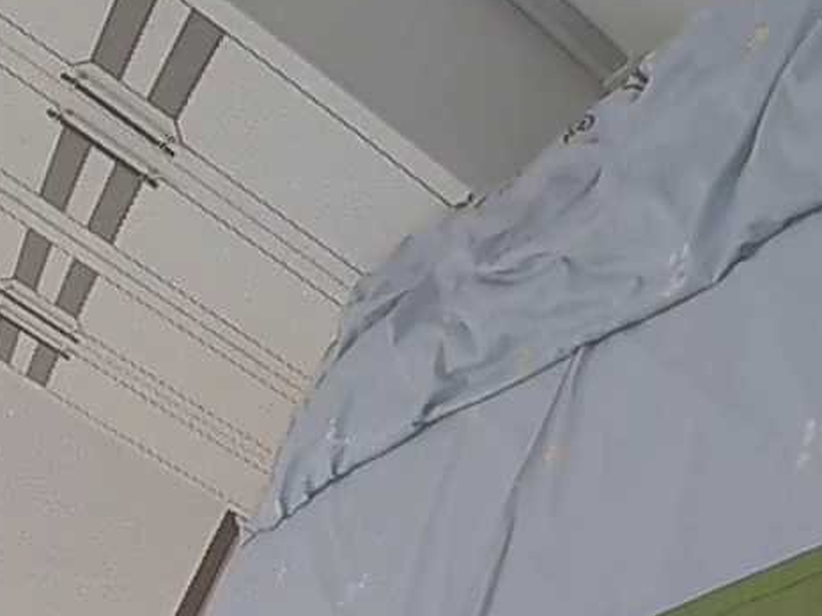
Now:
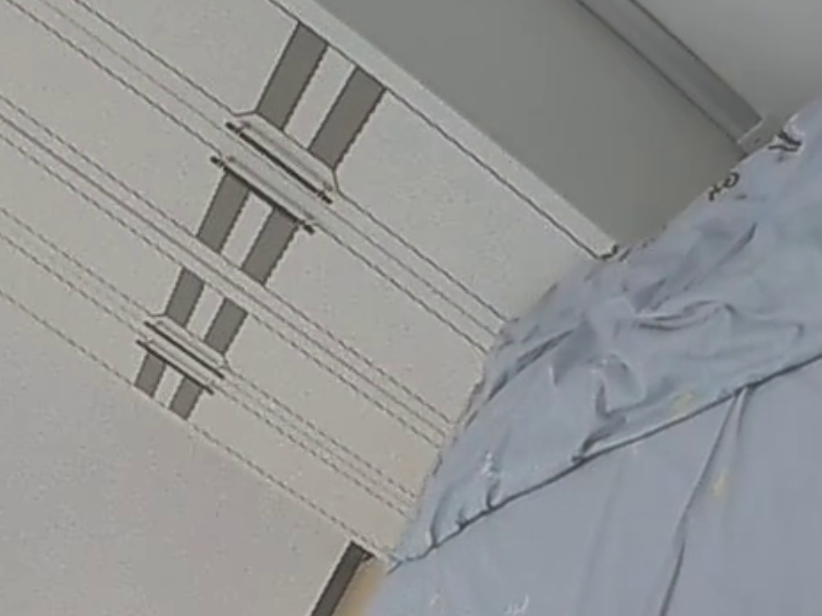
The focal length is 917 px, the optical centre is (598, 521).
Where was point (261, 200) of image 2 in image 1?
[102, 155]
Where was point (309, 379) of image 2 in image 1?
[165, 340]
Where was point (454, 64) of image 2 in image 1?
[301, 7]
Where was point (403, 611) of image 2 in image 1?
[252, 587]
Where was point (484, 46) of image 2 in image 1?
out of view
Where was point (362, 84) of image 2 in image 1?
[199, 28]
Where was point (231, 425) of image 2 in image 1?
[90, 391]
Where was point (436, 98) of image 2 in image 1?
[279, 42]
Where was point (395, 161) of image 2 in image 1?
[240, 110]
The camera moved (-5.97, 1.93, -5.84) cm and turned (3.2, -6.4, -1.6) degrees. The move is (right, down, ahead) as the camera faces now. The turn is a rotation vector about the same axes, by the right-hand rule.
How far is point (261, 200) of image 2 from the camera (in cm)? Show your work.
Match in image 1: (102, 155)
Lens distortion: too large to triangulate
Depth ≈ 170.6 cm
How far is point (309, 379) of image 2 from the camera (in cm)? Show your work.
Match in image 1: (165, 340)
Lens distortion: too large to triangulate
Depth ≈ 216.2 cm
